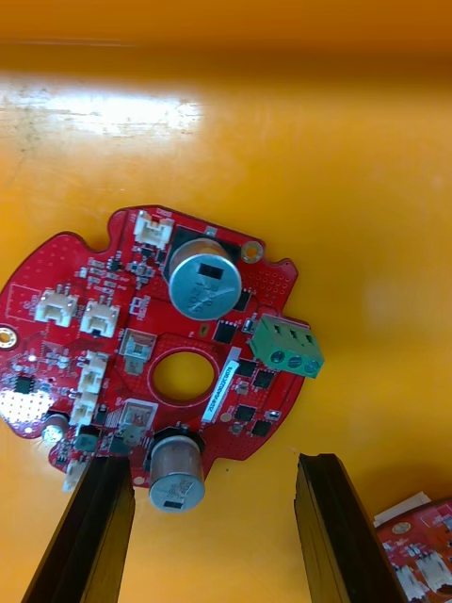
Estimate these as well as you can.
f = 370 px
| pixel (x=112, y=398) depth estimate | 109 millimeters. |
| range to pixel (x=333, y=84) | 89 millimeters. |
| pixel (x=343, y=145) depth estimate | 94 millimeters. |
| camera depth of pixel (x=240, y=27) | 86 millimeters. |
| pixel (x=432, y=193) camera range | 98 millimeters. |
